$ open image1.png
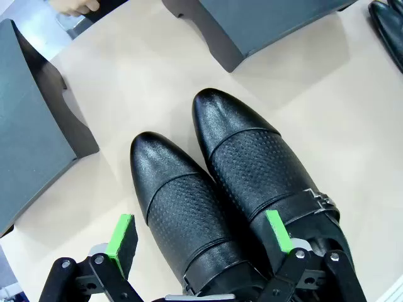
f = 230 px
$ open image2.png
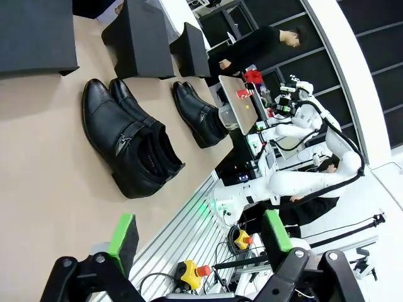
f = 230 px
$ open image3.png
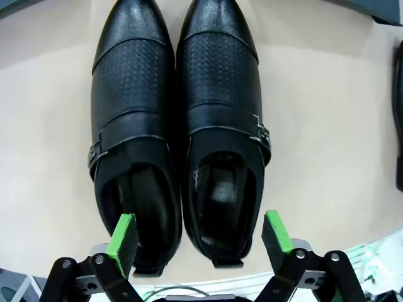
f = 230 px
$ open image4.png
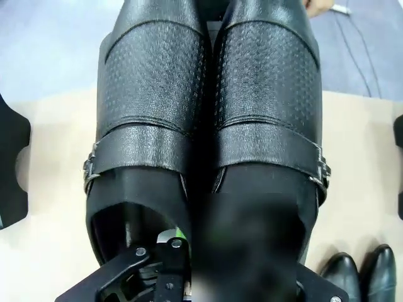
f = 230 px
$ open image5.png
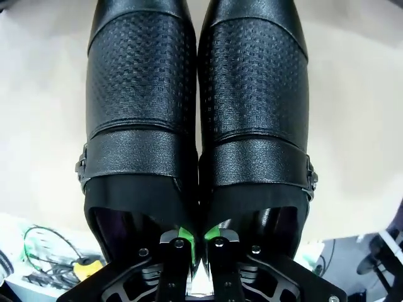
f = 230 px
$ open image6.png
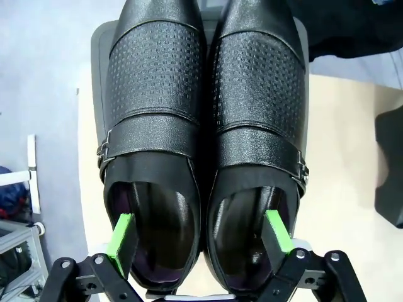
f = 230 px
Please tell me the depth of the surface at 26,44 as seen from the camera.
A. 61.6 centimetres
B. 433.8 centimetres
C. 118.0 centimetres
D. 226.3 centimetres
C. 118.0 centimetres
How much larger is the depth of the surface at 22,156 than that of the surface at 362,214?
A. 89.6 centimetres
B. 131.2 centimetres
A. 89.6 centimetres
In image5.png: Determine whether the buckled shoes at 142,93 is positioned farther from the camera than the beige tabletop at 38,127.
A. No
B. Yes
A. No
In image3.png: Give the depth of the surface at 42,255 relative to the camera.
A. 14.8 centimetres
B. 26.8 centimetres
B. 26.8 centimetres
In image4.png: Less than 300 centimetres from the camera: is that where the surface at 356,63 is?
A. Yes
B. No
A. Yes
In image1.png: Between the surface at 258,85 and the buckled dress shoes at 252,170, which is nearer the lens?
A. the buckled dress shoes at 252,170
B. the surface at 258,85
A. the buckled dress shoes at 252,170
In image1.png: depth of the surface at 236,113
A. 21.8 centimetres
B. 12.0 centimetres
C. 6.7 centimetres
A. 21.8 centimetres
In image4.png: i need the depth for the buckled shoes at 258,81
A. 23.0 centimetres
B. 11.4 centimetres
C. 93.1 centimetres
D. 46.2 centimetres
B. 11.4 centimetres
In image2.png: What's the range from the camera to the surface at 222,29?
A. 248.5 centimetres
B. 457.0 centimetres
B. 457.0 centimetres
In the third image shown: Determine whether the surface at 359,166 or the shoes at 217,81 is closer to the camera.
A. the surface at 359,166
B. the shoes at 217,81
B. the shoes at 217,81
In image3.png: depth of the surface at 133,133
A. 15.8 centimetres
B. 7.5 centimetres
A. 15.8 centimetres
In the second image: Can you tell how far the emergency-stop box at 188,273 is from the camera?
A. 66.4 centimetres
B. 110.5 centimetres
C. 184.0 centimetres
A. 66.4 centimetres
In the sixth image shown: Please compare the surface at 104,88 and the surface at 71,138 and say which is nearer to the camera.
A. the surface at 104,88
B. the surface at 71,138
A. the surface at 104,88
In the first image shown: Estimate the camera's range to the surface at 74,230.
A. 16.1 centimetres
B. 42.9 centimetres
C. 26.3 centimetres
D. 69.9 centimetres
C. 26.3 centimetres
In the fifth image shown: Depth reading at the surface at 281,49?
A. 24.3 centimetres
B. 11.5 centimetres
B. 11.5 centimetres
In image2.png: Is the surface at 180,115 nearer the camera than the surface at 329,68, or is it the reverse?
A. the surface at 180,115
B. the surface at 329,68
A. the surface at 180,115
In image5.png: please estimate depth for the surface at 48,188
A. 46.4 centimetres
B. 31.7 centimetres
B. 31.7 centimetres
